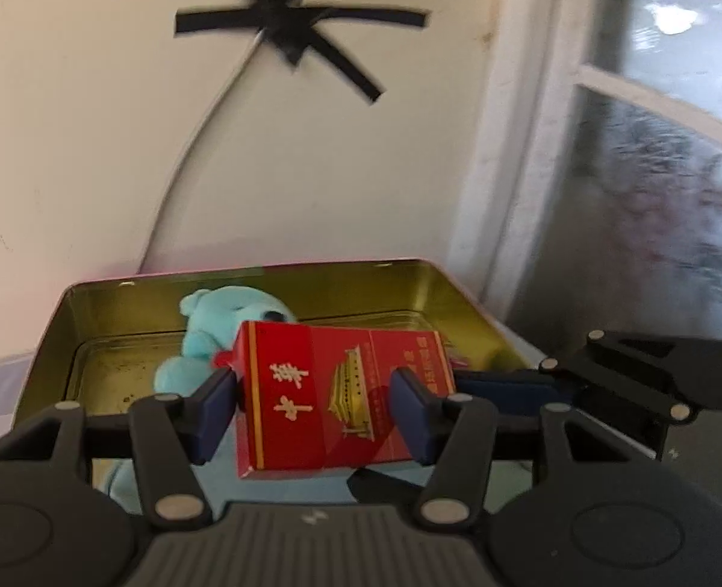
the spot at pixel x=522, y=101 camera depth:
0.43 m
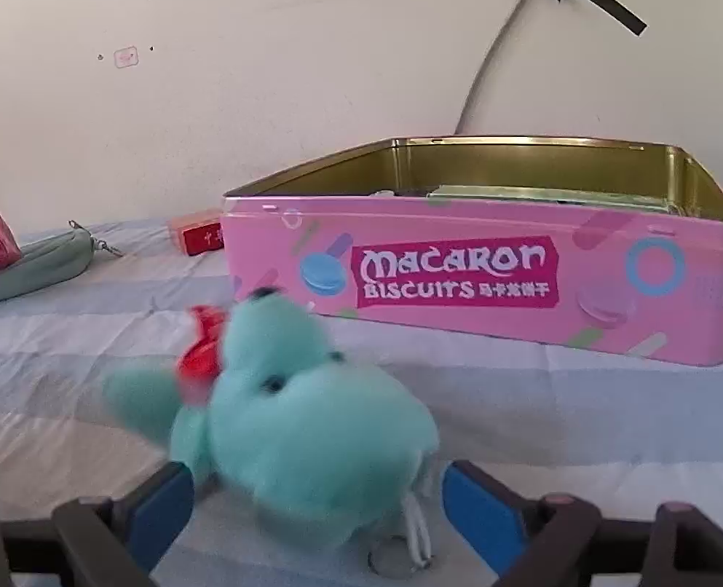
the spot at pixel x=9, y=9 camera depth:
0.56 m
